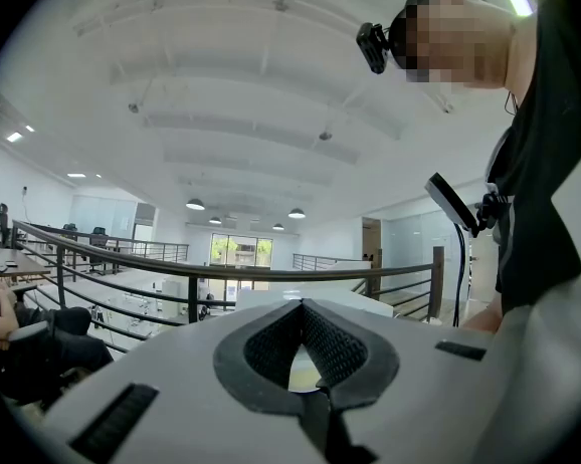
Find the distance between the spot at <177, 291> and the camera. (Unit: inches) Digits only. 224.4
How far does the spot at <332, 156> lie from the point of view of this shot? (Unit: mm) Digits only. 3709
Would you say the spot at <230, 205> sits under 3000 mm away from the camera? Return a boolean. false
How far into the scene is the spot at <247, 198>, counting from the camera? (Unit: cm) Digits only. 664.0
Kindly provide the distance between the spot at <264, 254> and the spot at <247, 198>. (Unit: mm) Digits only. 2856
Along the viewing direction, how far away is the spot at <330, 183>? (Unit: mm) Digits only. 5256
